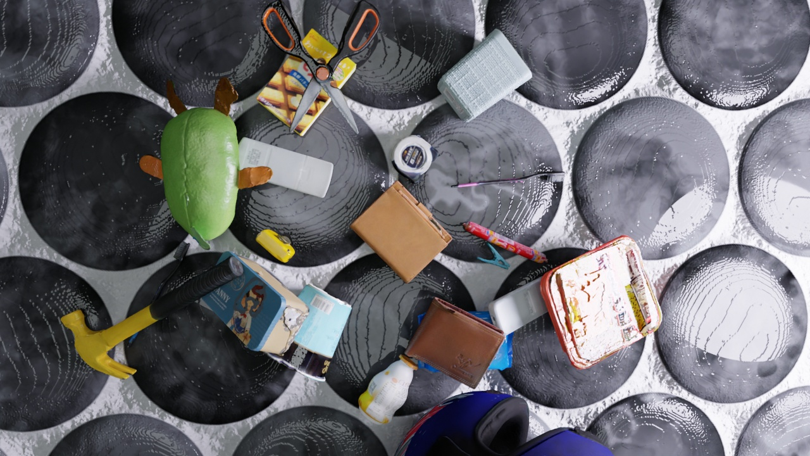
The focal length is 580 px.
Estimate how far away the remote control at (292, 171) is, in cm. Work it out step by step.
Edges: (239, 154), (330, 181)
Actual size across the view ≈ 14.9 cm
Size in the image = √((330 - 239)² + (181 - 154)²) = 95 px
Depth = focal length · actual size / size in the image = 580 · 14.9 / 95 = 91.0 cm
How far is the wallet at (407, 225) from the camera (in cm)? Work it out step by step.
Edges: (373, 203), (430, 261)
Actual size across the view ≈ 13.0 cm
Size in the image = √((430 - 373)² + (261 - 203)²) = 81 px
Depth = focal length · actual size / size in the image = 580 · 13.0 / 81 = 93.1 cm
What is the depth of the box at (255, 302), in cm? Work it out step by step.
Edges: (218, 261), (299, 329)
Actual size across the view ≈ 15.5 cm
Size in the image = √((299 - 218)² + (329 - 261)²) = 106 px
Depth = focal length · actual size / size in the image = 580 · 15.5 / 106 = 84.8 cm
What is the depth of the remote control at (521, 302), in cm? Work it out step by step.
Edges: (493, 323), (542, 297)
Actual size across the view ≈ 8.9 cm
Size in the image = √((542 - 493)² + (323 - 297)²) = 55 px
Depth = focal length · actual size / size in the image = 580 · 8.9 / 55 = 93.9 cm
